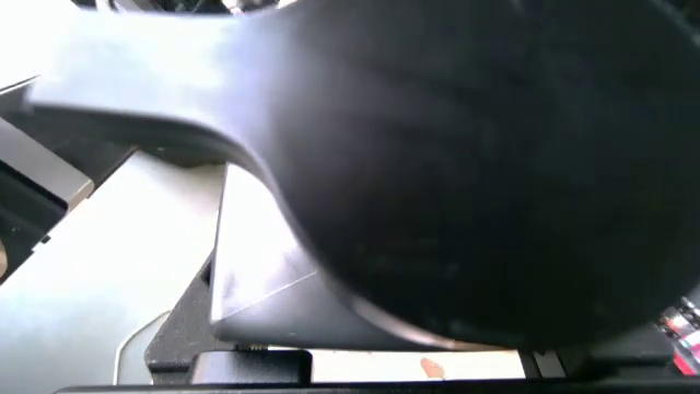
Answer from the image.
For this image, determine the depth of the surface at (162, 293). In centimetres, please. approximately 125.8 centimetres
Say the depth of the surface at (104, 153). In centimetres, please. approximately 50.8 centimetres
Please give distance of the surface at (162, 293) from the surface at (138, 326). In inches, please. approximately 5.4 inches
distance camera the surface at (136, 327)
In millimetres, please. approximately 1141 millimetres
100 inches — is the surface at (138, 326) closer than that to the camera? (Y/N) Y
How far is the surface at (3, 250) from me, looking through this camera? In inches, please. approximately 15.4 inches
